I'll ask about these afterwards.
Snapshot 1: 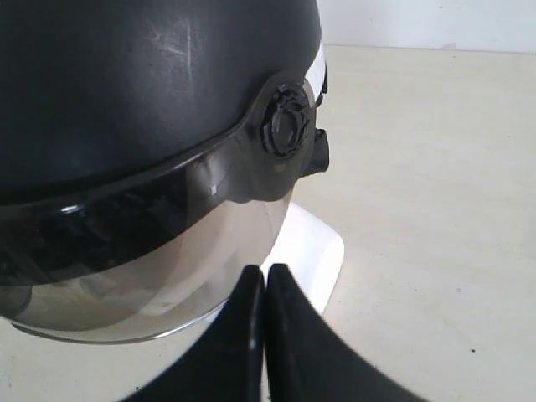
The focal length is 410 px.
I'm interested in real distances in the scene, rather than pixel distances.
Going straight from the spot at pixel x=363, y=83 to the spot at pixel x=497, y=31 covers 18 cm.
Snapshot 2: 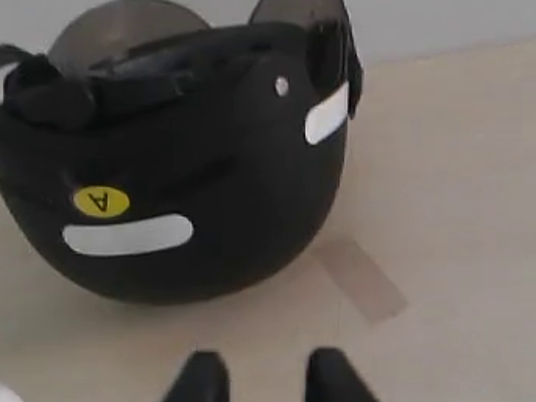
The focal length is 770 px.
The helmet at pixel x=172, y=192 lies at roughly 36 cm from the camera.
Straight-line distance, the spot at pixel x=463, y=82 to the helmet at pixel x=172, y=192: 34 cm.
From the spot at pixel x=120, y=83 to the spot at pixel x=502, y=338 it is 25 cm.
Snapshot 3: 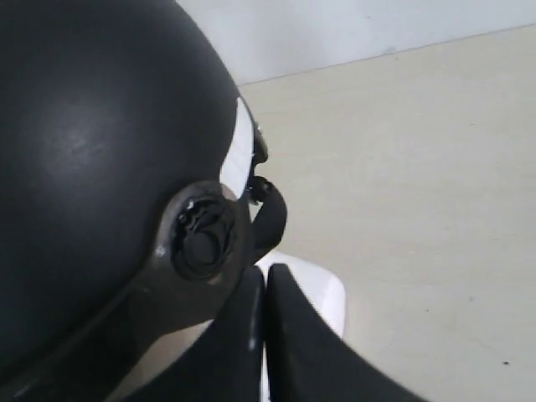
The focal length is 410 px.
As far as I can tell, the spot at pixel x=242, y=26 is 62 cm from the camera.
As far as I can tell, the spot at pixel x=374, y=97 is 57 cm from the camera.
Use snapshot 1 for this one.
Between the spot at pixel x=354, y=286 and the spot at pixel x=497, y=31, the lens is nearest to the spot at pixel x=354, y=286.
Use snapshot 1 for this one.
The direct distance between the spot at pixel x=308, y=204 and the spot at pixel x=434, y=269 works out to 16 cm.
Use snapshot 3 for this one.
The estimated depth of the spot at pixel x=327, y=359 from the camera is 7 cm.
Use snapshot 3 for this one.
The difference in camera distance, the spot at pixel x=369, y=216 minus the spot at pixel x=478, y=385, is 13 cm.
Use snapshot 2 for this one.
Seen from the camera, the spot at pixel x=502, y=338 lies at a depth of 42 cm.
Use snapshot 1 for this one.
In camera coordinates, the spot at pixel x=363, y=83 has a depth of 62 cm.
